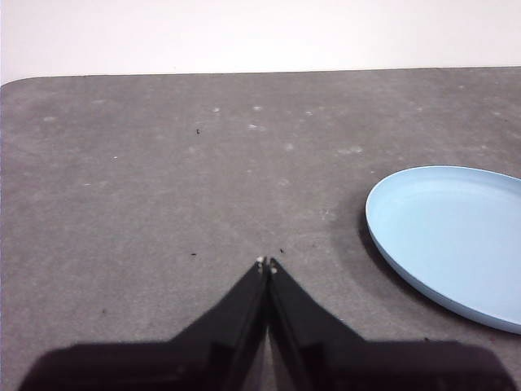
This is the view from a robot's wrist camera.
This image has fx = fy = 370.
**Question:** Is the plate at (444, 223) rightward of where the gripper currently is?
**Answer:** Yes.

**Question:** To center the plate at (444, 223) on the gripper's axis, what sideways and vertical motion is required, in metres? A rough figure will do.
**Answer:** The gripper should go 0.16 m right and 0.07 m down.

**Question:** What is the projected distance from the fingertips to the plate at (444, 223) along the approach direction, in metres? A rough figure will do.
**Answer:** 0.20 m ahead.

